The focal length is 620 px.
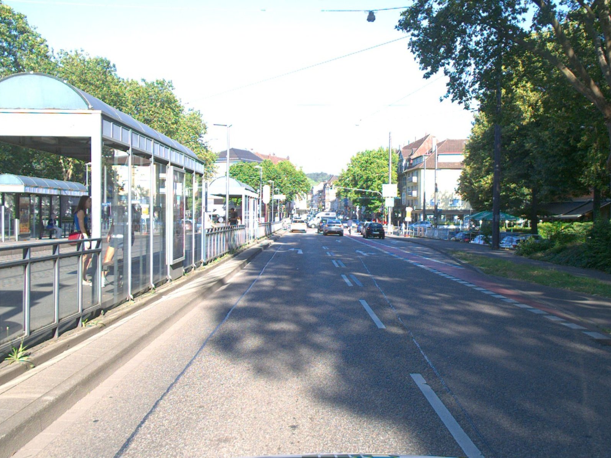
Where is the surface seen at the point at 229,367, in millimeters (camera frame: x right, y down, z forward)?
(-807, 1405, 6591)

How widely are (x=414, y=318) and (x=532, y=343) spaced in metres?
2.18

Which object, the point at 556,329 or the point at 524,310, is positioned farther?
the point at 524,310

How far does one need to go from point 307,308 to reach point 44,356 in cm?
558

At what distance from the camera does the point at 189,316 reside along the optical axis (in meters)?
9.65

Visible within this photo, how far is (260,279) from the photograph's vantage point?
1563 centimetres

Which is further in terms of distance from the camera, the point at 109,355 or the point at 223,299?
the point at 223,299

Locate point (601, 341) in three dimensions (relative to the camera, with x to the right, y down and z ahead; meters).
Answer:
(3.99, 1.45, 8.24)

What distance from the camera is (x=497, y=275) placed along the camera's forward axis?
17.9 meters

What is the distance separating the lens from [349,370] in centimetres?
649

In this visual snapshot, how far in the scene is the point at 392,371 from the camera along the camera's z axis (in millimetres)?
6393

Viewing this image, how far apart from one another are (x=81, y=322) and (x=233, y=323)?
94.6 inches

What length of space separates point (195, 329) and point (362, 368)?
2971 mm

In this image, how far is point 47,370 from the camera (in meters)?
5.62

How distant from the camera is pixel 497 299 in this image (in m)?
12.5

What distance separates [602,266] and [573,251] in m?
3.57

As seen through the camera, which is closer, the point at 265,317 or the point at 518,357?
the point at 518,357

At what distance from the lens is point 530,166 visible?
46.7m

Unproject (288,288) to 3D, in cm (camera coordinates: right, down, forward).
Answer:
(-37, 126, 1370)

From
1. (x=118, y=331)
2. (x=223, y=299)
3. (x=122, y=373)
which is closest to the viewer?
(x=122, y=373)

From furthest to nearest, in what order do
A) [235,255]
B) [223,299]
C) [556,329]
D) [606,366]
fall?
[235,255]
[223,299]
[556,329]
[606,366]

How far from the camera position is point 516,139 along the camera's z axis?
1951 inches

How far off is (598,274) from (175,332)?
44.3 ft
